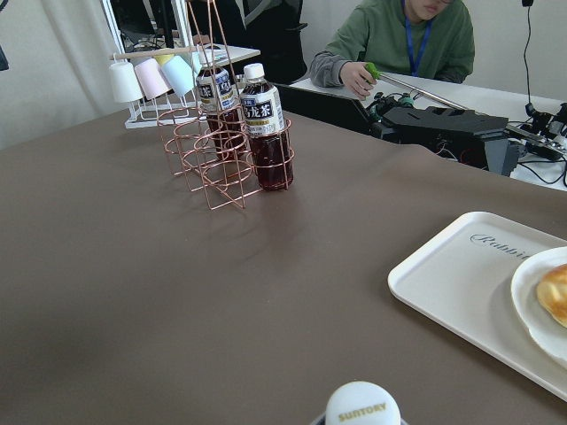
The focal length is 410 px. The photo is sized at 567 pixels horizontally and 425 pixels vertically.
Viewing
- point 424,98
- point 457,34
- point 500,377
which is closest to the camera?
point 500,377

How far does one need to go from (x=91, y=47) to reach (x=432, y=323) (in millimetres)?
1679

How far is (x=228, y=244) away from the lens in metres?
0.617

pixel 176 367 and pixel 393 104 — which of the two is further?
pixel 393 104

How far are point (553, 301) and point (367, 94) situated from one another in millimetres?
1034

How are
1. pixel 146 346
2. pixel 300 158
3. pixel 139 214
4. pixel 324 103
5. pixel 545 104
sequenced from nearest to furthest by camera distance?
pixel 146 346 → pixel 139 214 → pixel 300 158 → pixel 324 103 → pixel 545 104

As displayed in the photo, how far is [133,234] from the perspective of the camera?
2.203ft

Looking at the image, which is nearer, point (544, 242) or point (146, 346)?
point (146, 346)

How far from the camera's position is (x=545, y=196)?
629mm

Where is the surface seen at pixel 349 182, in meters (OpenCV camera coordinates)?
(0.115, -0.050, 0.728)

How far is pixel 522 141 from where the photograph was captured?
89.4 centimetres

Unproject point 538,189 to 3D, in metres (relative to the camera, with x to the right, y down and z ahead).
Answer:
(0.401, -0.035, 0.646)

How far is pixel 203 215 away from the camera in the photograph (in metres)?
0.693

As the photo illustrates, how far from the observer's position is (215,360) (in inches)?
17.58

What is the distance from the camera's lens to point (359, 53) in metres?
1.650

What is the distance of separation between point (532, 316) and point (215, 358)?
13.65 inches

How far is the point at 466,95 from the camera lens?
1312 mm

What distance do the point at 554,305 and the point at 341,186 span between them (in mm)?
374

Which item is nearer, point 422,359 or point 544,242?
point 422,359

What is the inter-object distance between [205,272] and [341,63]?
1158 mm

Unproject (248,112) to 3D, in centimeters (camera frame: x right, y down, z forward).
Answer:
(-5.7, -15.7, 64.8)

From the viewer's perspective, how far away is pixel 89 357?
470 mm

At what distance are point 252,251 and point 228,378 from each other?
20.8 centimetres
